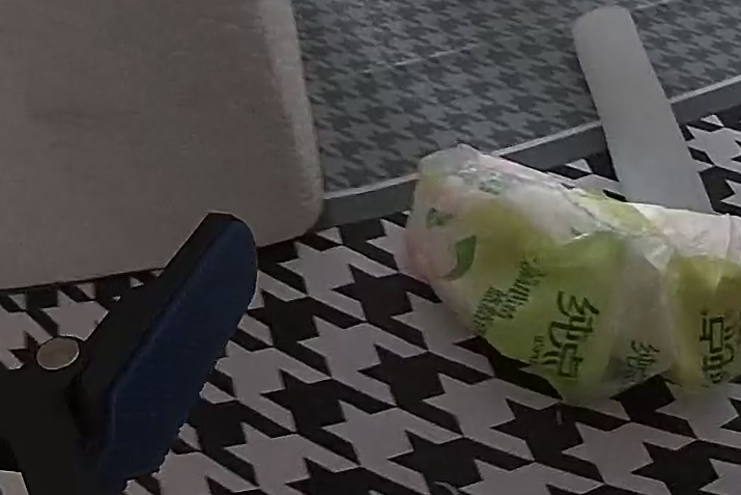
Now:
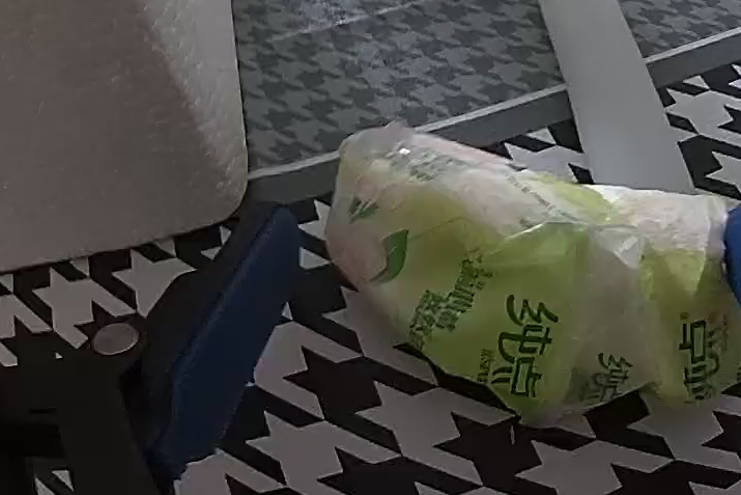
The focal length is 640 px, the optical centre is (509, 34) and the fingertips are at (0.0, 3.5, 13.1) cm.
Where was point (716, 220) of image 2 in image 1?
[736, 234]
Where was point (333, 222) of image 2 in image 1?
[411, 230]
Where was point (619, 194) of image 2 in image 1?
[653, 211]
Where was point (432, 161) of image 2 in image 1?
[498, 178]
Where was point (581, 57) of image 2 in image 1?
[614, 97]
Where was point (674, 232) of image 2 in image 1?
[699, 242]
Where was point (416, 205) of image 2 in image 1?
[484, 215]
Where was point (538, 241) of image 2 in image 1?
[585, 246]
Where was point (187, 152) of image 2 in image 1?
[285, 172]
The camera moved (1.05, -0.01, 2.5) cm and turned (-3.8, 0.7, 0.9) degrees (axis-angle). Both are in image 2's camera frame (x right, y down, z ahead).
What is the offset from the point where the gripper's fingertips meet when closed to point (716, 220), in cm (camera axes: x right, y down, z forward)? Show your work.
In image 1: (736, 234)
Lens distortion: too large to triangulate
Depth ≈ 11.5 cm
Right of the camera ≈ 4.0 cm
Down from the camera ≈ 3.6 cm
From the fingertips = (right, down, depth) - fingertips = (4.0, 3.6, 11.5) - (0.0, 3.5, 13.1) = (4.0, 0.1, -1.6) cm
If I closed now, would that point be between the fingertips? maybe
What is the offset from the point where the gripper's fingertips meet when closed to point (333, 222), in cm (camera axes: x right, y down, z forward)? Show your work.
In image 1: (411, 230)
Lens distortion: too large to triangulate
Depth ≈ 12.5 cm
Right of the camera ≈ -3.7 cm
Down from the camera ≈ 3.9 cm
From the fingertips = (right, down, depth) - fingertips = (-3.7, 3.9, 12.5) - (0.0, 3.5, 13.1) = (-3.7, 0.4, -0.6) cm
If I closed now, would that point be between the fingertips? maybe
